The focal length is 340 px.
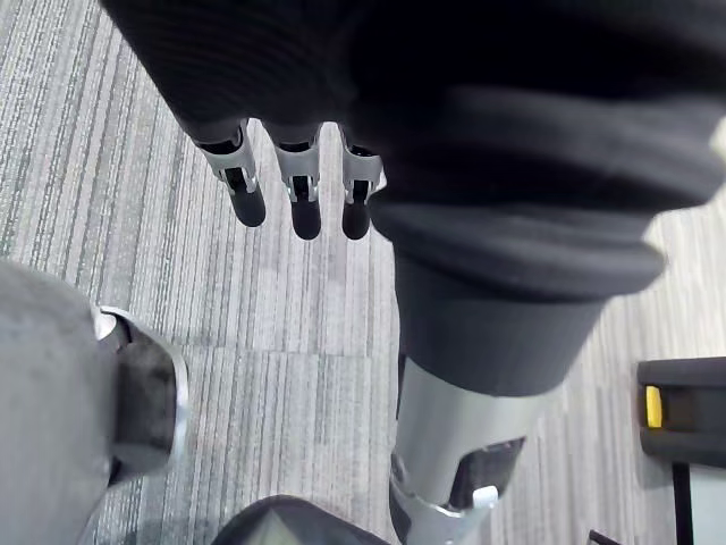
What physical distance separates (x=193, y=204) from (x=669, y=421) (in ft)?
4.710

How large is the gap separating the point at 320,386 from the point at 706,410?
120.7cm

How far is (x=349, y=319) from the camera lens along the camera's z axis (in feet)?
1.744

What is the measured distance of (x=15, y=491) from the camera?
0.280ft

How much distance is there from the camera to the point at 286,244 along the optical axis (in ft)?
1.616

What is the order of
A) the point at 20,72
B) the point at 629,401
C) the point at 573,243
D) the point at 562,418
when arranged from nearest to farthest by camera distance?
1. the point at 573,243
2. the point at 20,72
3. the point at 562,418
4. the point at 629,401

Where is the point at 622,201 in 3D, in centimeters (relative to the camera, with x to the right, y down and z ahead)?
(4.4, -1.4, 6.0)

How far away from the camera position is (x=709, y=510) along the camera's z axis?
46.04 inches

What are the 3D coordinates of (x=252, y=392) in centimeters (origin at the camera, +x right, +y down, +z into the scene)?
(-15.2, 13.8, 44.0)

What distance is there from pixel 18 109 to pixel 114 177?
0.104 metres

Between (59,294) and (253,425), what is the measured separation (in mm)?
378

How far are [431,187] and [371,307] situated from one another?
496 mm

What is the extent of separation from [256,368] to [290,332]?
0.064 m

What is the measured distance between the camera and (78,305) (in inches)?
4.30

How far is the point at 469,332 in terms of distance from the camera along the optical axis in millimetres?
69

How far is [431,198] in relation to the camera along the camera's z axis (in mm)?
67

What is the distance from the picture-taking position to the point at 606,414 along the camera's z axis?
3.156 ft

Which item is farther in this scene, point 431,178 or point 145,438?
point 145,438

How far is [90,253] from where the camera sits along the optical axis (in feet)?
1.213

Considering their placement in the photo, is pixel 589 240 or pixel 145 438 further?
pixel 145 438

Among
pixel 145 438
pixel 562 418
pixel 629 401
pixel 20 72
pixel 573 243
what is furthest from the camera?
pixel 629 401

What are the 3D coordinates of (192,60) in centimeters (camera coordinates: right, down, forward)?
(-3.3, -4.1, 6.4)

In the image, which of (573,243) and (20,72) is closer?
(573,243)
